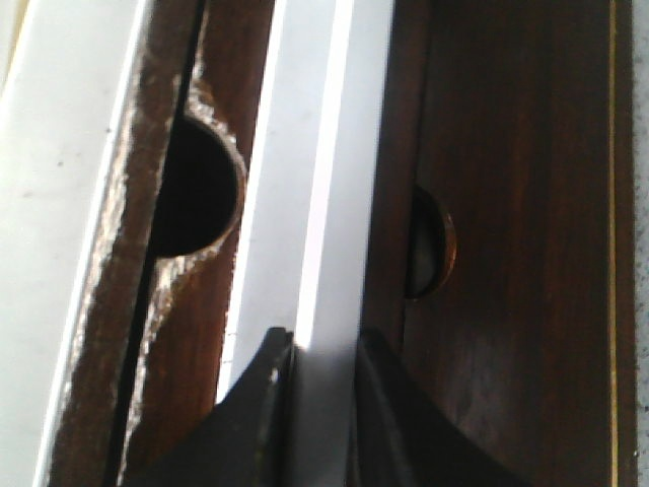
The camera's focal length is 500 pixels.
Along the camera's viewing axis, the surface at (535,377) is 18.6 centimetres out.
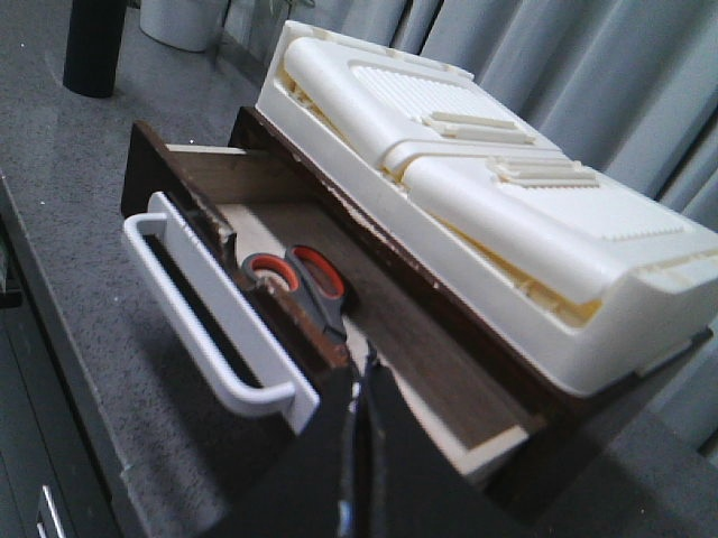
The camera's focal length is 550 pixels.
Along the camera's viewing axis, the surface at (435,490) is 7.0 centimetres out.
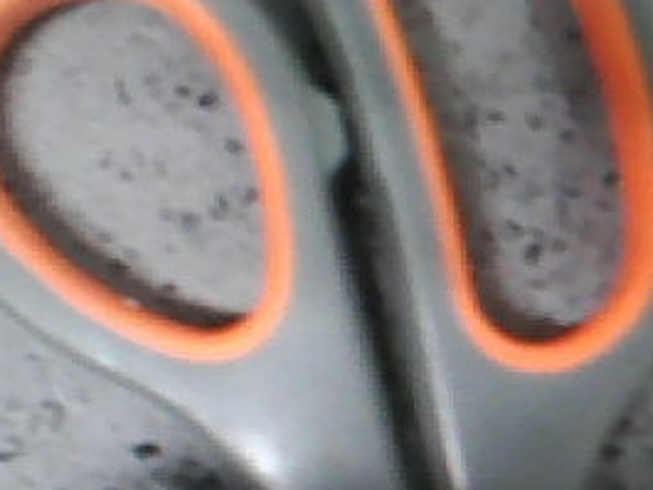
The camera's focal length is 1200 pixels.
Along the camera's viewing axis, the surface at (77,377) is 12.4 centimetres out.
